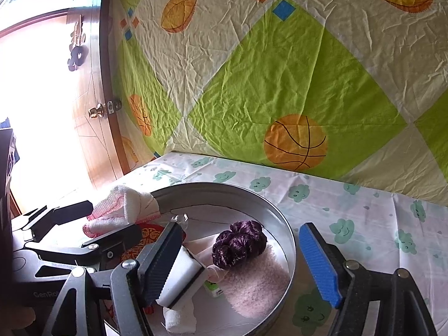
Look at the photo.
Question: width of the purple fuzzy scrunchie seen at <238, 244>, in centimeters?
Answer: 5.5 centimeters

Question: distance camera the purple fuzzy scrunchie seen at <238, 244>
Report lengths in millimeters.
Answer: 171 millimeters

